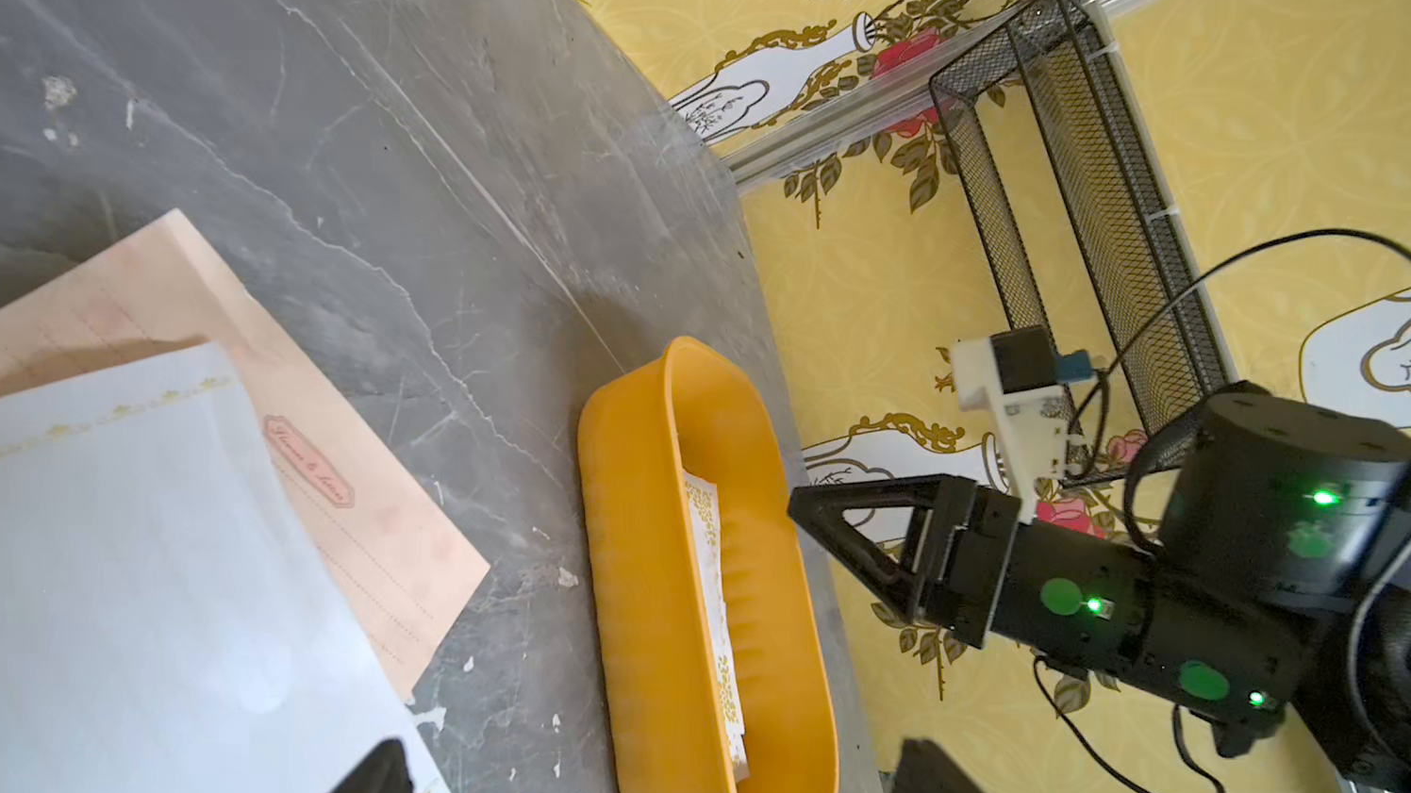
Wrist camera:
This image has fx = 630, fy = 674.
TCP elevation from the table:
12.8 centimeters
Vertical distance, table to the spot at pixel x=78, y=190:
0.0 centimeters
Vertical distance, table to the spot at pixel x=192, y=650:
1.6 centimeters
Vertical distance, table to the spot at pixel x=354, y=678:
1.7 centimeters
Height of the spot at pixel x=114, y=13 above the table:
0.0 centimeters
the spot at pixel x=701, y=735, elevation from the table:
5.5 centimeters
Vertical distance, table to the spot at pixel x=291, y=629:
1.6 centimeters
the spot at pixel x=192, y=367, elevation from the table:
2.0 centimeters
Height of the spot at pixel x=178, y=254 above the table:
2.4 centimeters
